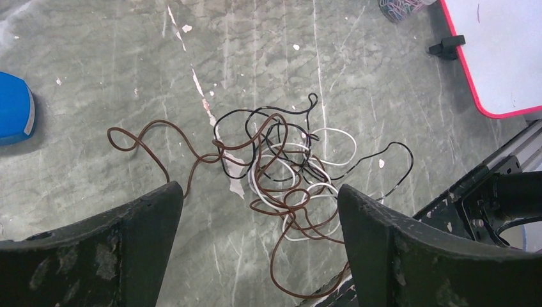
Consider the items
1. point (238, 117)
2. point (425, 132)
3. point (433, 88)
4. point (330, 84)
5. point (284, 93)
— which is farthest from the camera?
point (433, 88)

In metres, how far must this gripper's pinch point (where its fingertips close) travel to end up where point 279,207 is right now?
0.099

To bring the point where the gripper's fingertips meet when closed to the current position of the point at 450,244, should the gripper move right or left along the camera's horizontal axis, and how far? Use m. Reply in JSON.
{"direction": "right", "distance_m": 0.053}

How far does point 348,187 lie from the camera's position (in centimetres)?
13.6

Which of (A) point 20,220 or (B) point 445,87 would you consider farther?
(B) point 445,87

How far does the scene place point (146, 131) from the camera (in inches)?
8.02

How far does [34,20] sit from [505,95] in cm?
50.3

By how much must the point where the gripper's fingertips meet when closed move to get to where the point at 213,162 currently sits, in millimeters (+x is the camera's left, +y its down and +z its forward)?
(37, -12, 59)

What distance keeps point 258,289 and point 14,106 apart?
203mm

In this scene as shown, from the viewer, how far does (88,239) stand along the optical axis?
0.074 metres

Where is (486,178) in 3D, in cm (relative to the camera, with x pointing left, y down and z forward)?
(-31.9, 3.4, 40.2)

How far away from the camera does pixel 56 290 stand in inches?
2.45

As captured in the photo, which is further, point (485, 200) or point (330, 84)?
point (485, 200)

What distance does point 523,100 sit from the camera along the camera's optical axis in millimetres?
356

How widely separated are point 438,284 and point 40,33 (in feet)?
0.836

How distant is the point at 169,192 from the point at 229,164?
0.336 feet

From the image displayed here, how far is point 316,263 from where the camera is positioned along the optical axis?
0.250 meters

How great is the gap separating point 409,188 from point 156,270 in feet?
0.993

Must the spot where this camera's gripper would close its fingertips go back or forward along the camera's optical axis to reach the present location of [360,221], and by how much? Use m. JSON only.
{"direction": "back", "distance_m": 0.037}

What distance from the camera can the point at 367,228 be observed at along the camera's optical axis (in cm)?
10.4

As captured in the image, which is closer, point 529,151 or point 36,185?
point 36,185

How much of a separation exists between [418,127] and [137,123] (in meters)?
0.334

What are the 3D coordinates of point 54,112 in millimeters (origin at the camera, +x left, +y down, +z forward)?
(142, -28, 180)

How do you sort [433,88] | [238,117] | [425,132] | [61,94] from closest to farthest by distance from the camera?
[61,94], [238,117], [425,132], [433,88]

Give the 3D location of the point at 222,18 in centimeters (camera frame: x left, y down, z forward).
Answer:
(4.4, -12.7, 25.4)

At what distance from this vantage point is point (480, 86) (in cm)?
37.1

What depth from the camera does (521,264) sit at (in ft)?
0.141
